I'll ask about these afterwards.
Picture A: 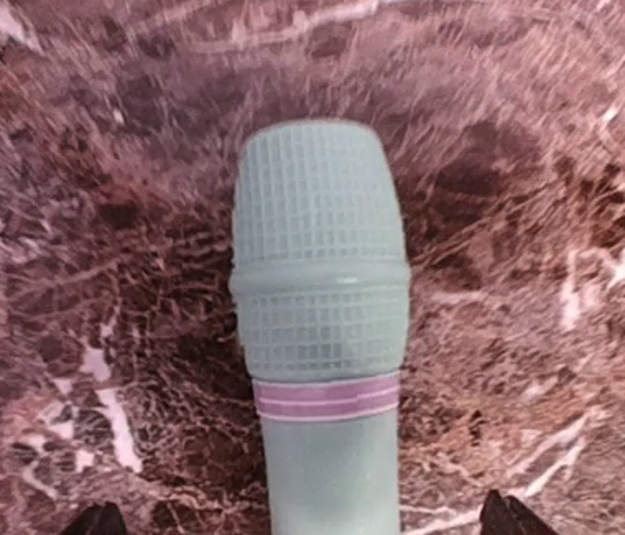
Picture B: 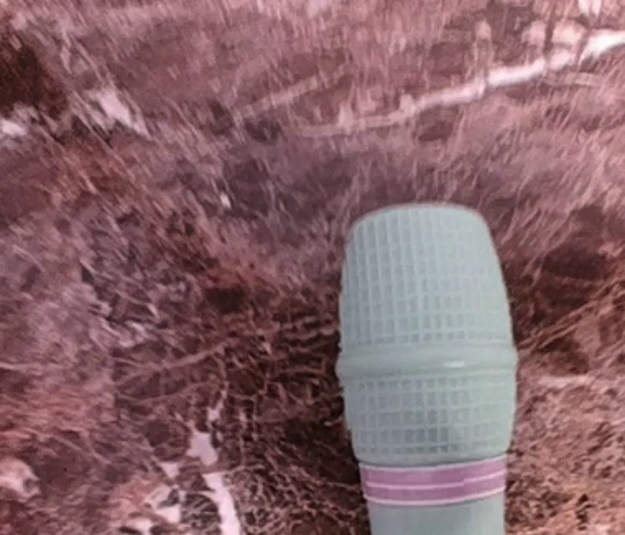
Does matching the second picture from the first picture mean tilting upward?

yes

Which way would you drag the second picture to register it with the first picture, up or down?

up

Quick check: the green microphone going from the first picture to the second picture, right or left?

right

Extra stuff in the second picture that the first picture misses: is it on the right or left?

left

